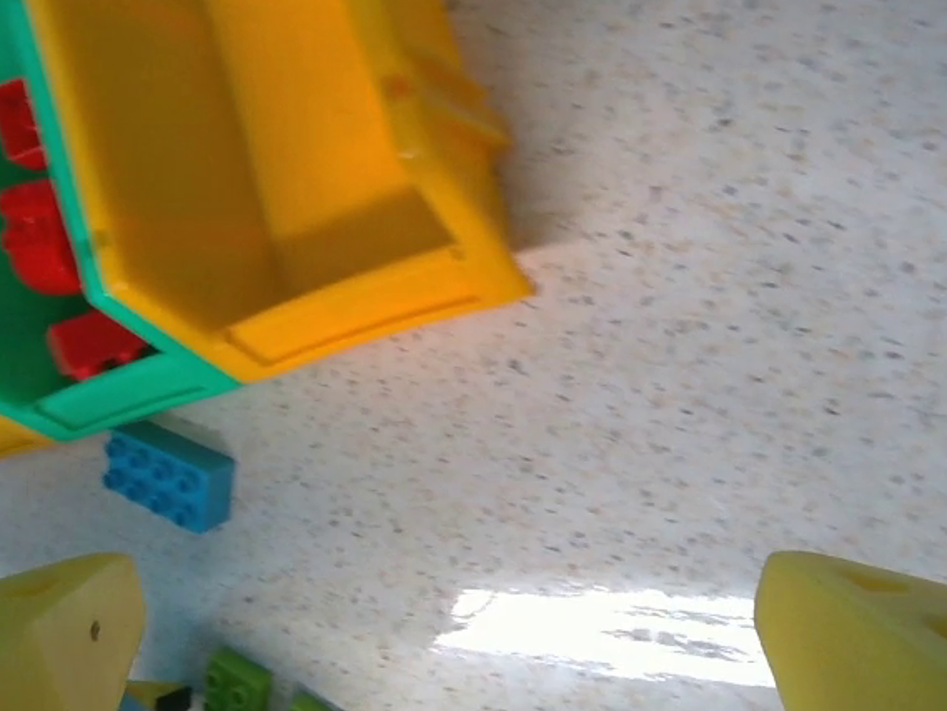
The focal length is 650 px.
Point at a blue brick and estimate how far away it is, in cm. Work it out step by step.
Position in the image: (168, 473)
Endpoints: (106, 448), (231, 502)
Apparent size = √((231 - 106)² + (502 - 448)²) = 136 px
True size ≈ 6.7 cm
Distance from the camera = focal length · true size / apparent size = 650 · 6.7 / 136 = 32.0 cm
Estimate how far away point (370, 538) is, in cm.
27.3
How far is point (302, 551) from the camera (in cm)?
29.2
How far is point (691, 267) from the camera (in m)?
0.20
